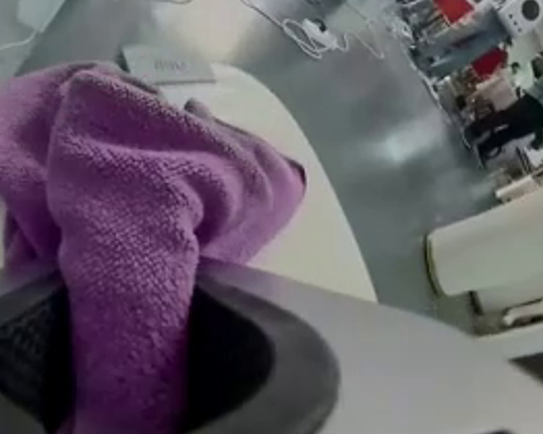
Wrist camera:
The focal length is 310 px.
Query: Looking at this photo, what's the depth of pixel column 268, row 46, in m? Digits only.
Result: 1.10
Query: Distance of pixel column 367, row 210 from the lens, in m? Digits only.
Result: 1.21
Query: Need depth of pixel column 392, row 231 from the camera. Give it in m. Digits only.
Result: 1.31
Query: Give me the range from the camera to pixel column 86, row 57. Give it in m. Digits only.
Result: 0.52
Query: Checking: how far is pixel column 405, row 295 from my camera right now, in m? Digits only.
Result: 1.25
